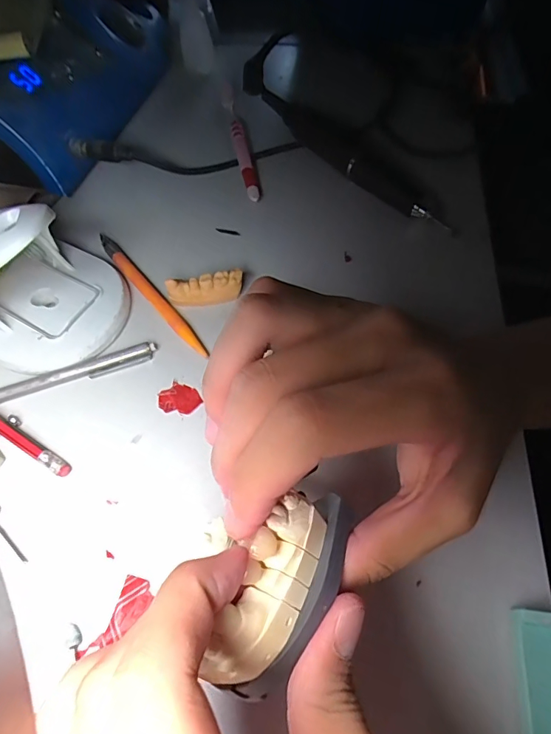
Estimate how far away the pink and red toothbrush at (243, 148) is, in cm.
38.7
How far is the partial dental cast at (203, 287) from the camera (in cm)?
29.0
